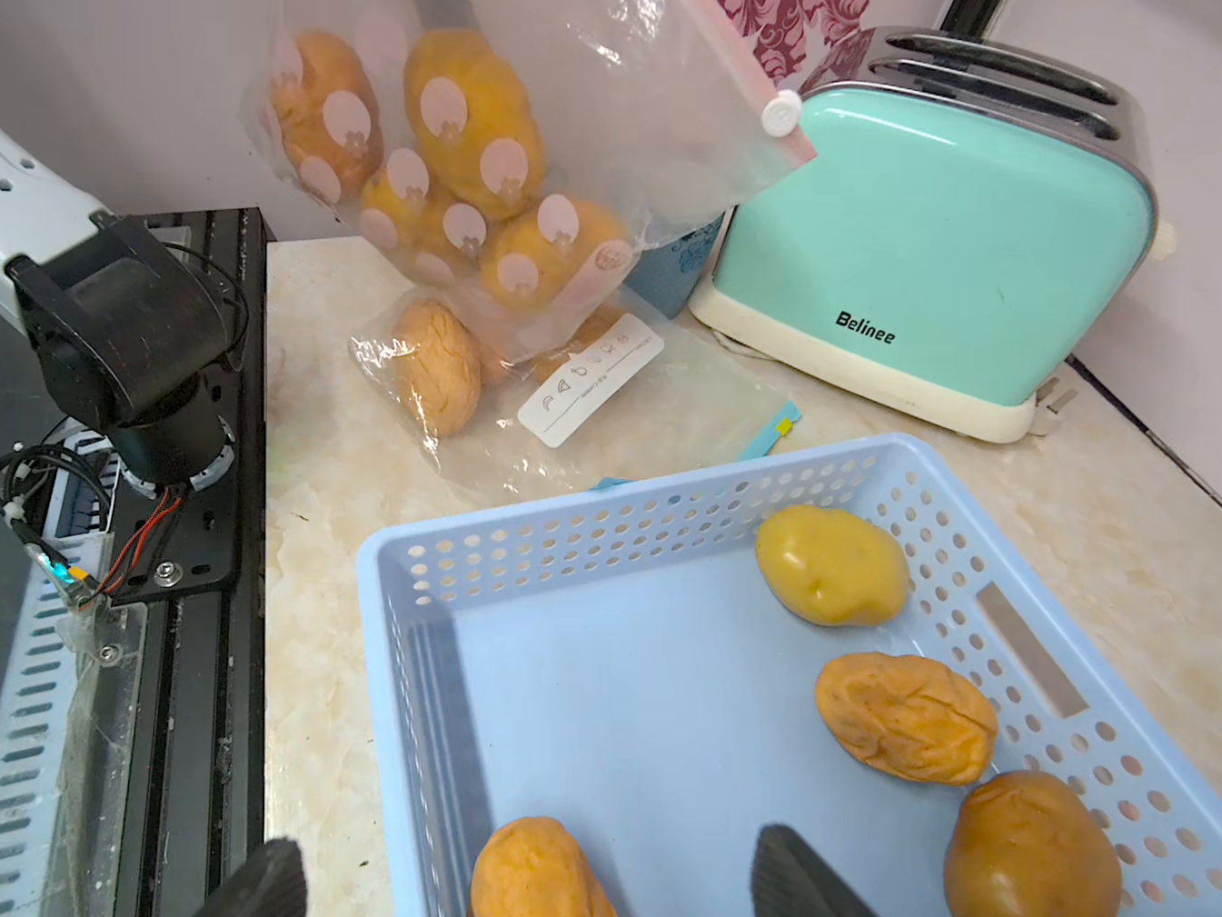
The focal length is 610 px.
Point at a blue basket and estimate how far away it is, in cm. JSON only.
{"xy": [586, 678], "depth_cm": 35.5}
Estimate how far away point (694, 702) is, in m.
0.350
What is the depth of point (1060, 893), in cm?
26.1
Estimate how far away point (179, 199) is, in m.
0.602
